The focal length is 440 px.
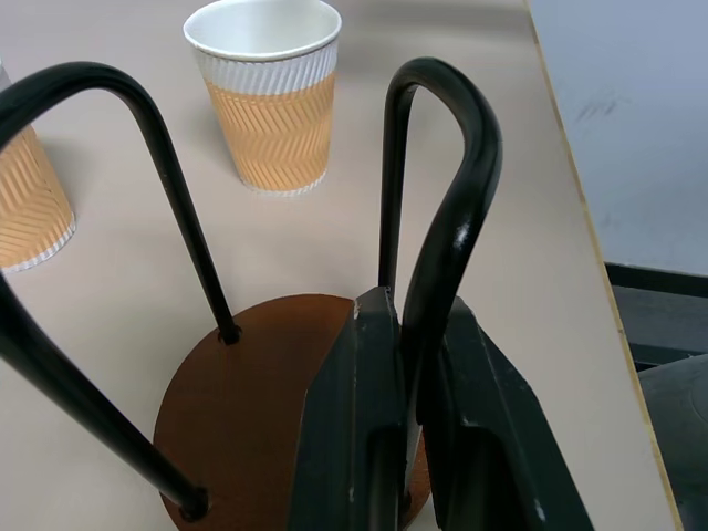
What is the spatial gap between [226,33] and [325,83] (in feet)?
0.211

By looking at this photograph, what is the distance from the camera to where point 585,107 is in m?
0.749

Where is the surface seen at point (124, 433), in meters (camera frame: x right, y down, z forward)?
(-0.049, 0.036, 0.093)

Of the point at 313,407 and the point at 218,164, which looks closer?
the point at 313,407

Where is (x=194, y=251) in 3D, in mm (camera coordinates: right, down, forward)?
(-51, -5, 140)

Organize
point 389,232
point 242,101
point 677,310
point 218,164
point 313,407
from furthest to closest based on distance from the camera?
point 677,310, point 218,164, point 242,101, point 389,232, point 313,407

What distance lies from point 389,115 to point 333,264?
12.7 centimetres

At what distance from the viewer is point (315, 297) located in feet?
0.628

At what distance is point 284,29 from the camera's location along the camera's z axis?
0.241m

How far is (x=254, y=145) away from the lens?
23.1 centimetres

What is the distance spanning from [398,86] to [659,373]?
0.376 meters

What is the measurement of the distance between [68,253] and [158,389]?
0.343ft

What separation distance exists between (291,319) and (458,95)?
131 mm

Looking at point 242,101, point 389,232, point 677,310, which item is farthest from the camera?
point 677,310

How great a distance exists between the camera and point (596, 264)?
0.222 m

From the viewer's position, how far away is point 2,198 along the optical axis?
19.0 centimetres

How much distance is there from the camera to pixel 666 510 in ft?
0.487

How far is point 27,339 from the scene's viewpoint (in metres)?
0.066

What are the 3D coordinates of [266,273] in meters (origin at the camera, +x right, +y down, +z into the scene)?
(-0.043, 0.003, 0.216)

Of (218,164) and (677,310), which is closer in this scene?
(218,164)

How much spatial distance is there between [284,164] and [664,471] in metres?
0.218

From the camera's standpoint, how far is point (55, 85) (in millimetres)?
78
